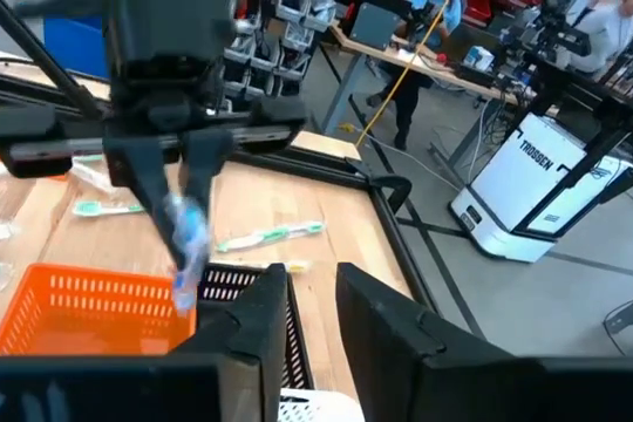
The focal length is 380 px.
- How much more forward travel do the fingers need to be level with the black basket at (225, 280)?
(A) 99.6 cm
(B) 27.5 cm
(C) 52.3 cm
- B
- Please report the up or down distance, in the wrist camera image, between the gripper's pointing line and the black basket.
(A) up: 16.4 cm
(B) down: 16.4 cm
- B
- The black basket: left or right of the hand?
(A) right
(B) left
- B
